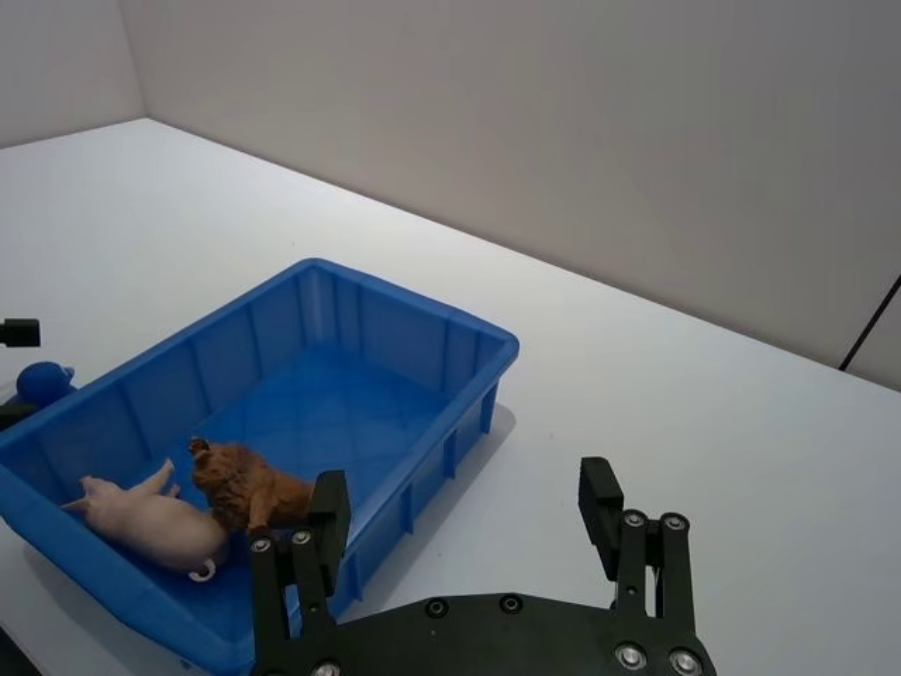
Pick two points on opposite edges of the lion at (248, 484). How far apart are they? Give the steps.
Physical size ≈ 3.9 cm
Edge pixels: (242, 529), (254, 451)
Size in the image = √((254 − 242)² + (529 − 451)²) = 79 px
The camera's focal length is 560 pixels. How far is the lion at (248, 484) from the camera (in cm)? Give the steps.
Distance from the camera = focal length × physical size / size in the image = 560 × 3.9 / 79 = 27.6 cm
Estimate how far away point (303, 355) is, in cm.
43.1
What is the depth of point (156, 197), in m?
0.640
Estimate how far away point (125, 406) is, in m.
0.313
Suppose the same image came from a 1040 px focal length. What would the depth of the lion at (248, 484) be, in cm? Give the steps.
Distance from the camera = focal length × physical size / size in the image = 1040 × 3.9 / 79 = 51.3 cm
